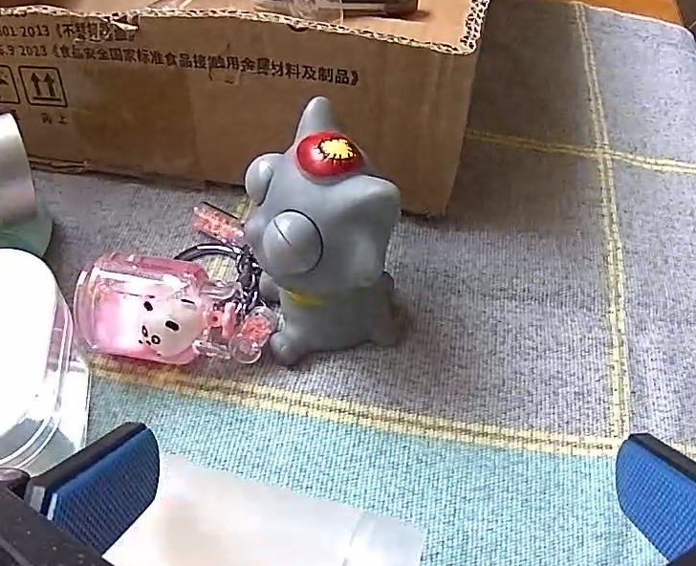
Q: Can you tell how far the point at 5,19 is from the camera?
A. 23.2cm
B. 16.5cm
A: A.
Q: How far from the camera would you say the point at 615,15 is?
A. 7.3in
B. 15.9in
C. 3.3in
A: B.
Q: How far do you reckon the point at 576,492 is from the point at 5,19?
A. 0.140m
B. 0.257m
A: B.
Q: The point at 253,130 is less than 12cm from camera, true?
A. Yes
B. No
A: B.
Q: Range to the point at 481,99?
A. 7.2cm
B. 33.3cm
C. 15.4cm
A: B.
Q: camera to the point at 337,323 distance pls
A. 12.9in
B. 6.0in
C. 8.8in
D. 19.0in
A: C.
